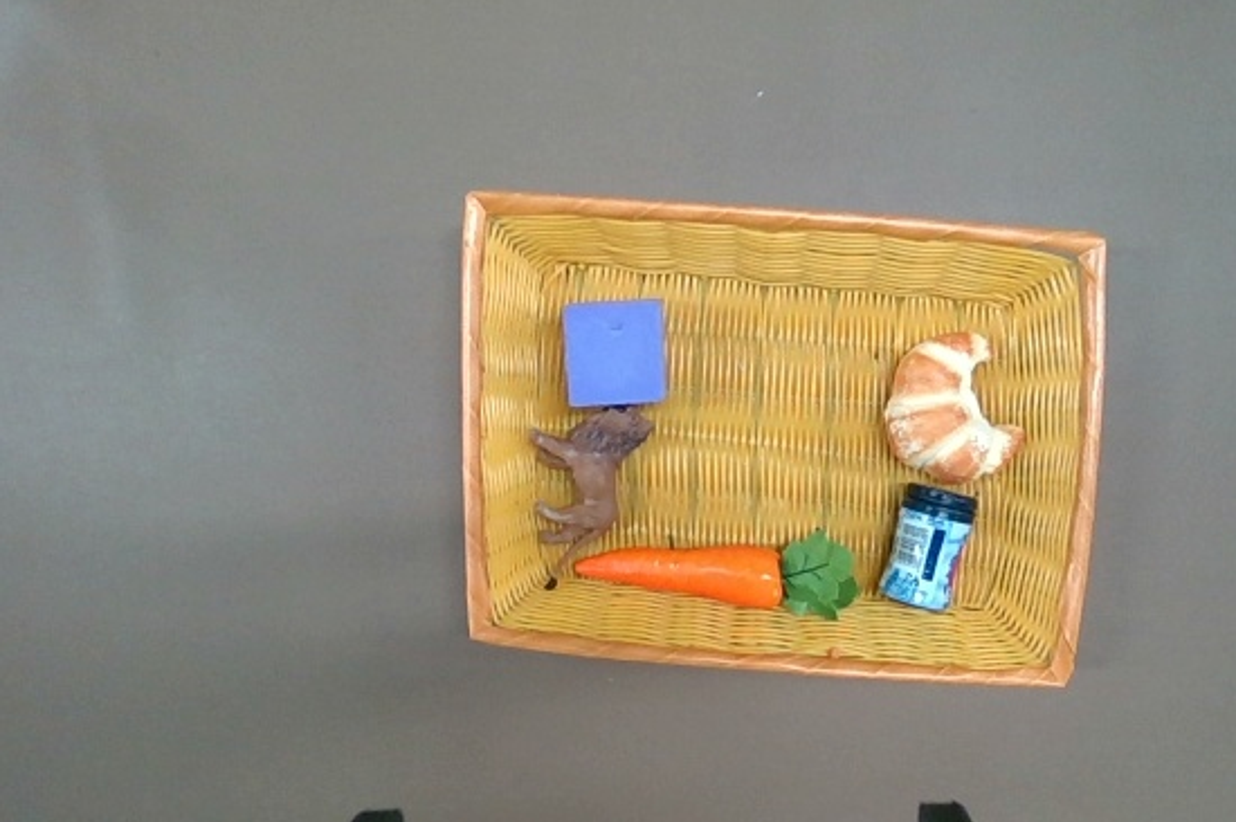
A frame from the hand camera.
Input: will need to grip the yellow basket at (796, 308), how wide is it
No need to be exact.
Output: The physical width of the yellow basket at (796, 308) comes out to 28 cm.
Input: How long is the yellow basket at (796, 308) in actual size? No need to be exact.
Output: The estimated length of the yellow basket at (796, 308) is 39 cm.
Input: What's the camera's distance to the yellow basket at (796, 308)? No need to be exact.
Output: Looking through the camera, the yellow basket at (796, 308) is about 58 cm away.
